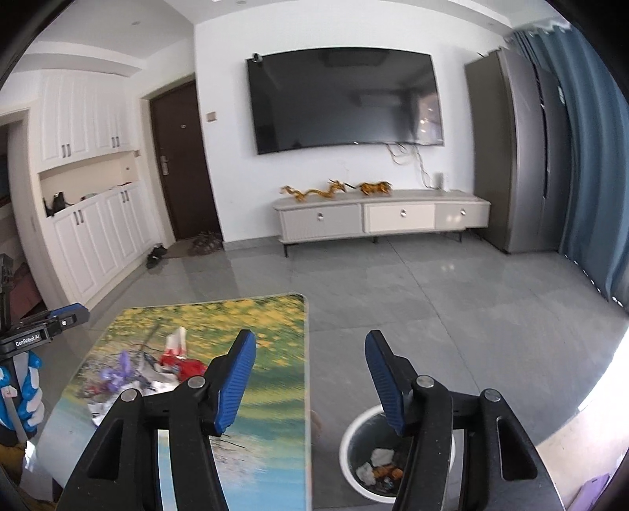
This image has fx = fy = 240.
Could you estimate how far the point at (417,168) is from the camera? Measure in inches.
71.6 in
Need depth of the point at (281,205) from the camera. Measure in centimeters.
175.5 cm
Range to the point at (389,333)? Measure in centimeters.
106.2 cm
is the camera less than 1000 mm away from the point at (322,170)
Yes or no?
no
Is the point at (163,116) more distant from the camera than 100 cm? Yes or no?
yes
